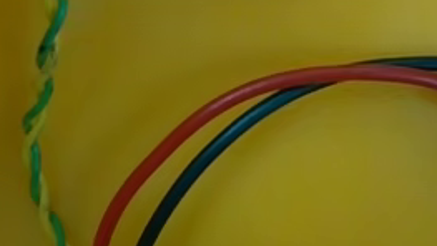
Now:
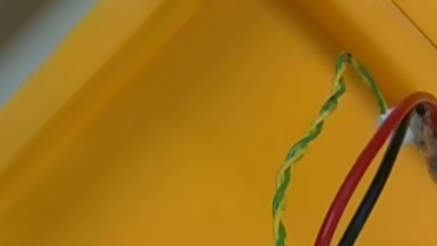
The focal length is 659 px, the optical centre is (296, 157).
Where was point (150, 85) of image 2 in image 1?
out of view
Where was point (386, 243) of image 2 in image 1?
out of view
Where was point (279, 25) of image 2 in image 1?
out of view
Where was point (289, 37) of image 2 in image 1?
out of view
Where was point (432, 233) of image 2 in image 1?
out of view
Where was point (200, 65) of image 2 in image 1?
out of view
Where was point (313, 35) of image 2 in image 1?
out of view
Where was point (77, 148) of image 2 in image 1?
out of view
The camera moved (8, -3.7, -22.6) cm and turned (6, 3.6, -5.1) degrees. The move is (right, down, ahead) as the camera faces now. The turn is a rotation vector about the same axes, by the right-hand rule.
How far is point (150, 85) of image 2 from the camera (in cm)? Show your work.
Same point in image 1: out of view, so can't triangulate
Estimated depth: about 29.8 cm
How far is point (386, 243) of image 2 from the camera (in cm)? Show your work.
Same point in image 1: out of view, so can't triangulate
Estimated depth: about 31.6 cm
